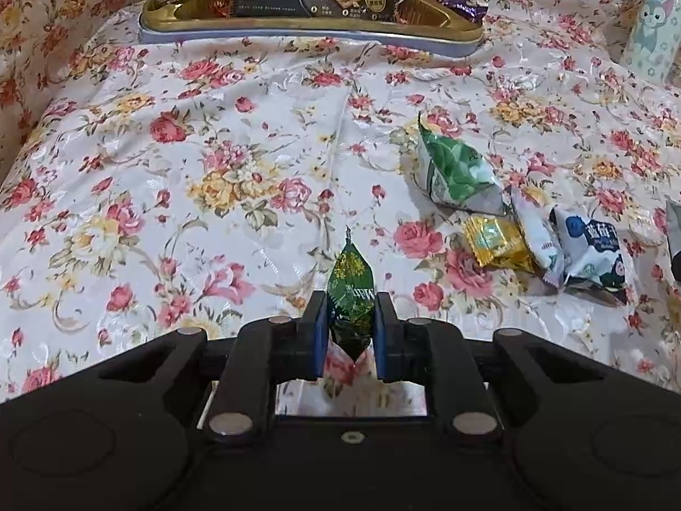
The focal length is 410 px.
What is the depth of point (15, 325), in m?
0.161
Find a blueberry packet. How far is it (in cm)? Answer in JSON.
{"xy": [592, 251], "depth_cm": 20.4}
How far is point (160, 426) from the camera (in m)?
0.054
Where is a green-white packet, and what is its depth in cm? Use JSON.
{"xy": [453, 171], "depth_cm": 22.3}
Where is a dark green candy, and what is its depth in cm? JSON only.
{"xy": [351, 287], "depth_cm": 14.0}
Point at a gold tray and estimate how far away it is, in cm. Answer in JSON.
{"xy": [295, 29], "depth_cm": 30.0}
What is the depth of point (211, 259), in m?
0.206
